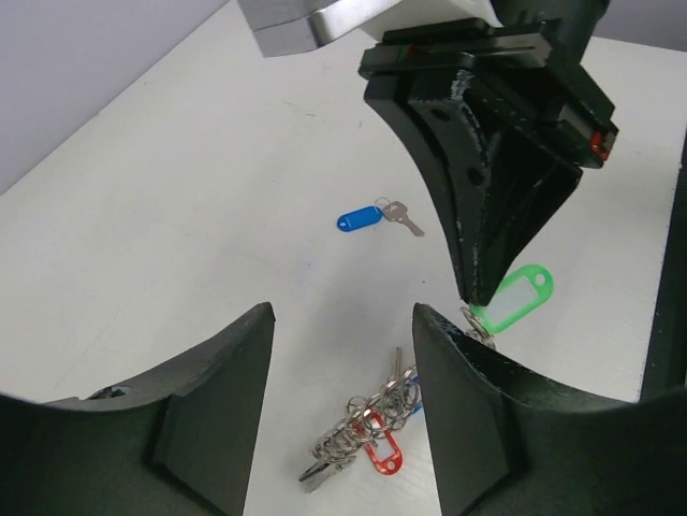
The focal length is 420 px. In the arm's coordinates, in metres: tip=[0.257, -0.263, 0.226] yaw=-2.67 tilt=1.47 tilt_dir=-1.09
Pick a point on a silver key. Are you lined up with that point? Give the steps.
Silver key: pixel (394, 212)
Going straight down, the gripper lands at: (368, 436)
Gap right in the picture ~ 0.034 m
Gap up in the picture ~ 0.221 m
Picture right, in the arm's axes = (cos(yaw), sin(yaw)) = (cos(-2.67), sin(-2.67)) = (-0.891, -0.454)
Picture up, in the arm's axes = (-sin(yaw), cos(yaw)) = (0.454, -0.891)
Move = gap right * picture right + gap up * picture up = 0.034 * (-0.891, -0.454) + 0.221 * (0.454, -0.891) = (0.070, -0.212) m
New position = tip + move = (0.257, -0.263) + (0.070, -0.212) = (0.327, -0.475) m
Length of the move = sqrt(0.070**2 + (-0.212)**2) = 0.223 m
Lined up (within 0.02 m)? 0.223 >= 0.02, so no
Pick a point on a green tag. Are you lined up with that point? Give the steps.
Green tag: pixel (526, 289)
Going straight down, the gripper lands at: (368, 436)
Gap right in the picture ~ 0.090 m
Gap up in the picture ~ 0.043 m
Picture right, in the arm's axes = (cos(yaw), sin(yaw)) = (cos(-2.67), sin(-2.67)) = (-0.891, -0.454)
Picture up, in the arm's axes = (-sin(yaw), cos(yaw)) = (0.454, -0.891)
Move = gap right * picture right + gap up * picture up = 0.090 * (-0.891, -0.454) + 0.043 * (0.454, -0.891) = (-0.061, -0.079) m
New position = tip + move = (0.257, -0.263) + (-0.061, -0.079) = (0.196, -0.342) m
Length of the move = sqrt((-0.061)**2 + (-0.079)**2) = 0.100 m
Lined up (within 0.02 m)? 0.100 >= 0.02, so no
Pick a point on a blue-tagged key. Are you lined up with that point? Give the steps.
Blue-tagged key: pixel (363, 217)
Going straight down, the gripper lands at: (368, 436)
Gap right in the picture ~ 0.001 m
Gap up in the picture ~ 0.215 m
Picture right, in the arm's axes = (cos(yaw), sin(yaw)) = (cos(-2.67), sin(-2.67)) = (-0.891, -0.454)
Picture up, in the arm's axes = (-sin(yaw), cos(yaw)) = (0.454, -0.891)
Move = gap right * picture right + gap up * picture up = 0.001 * (-0.891, -0.454) + 0.215 * (0.454, -0.891) = (0.097, -0.192) m
New position = tip + move = (0.257, -0.263) + (0.097, -0.192) = (0.354, -0.455) m
Length of the move = sqrt(0.097**2 + (-0.192)**2) = 0.215 m
Lined up (within 0.02 m)? 0.215 >= 0.02, so no
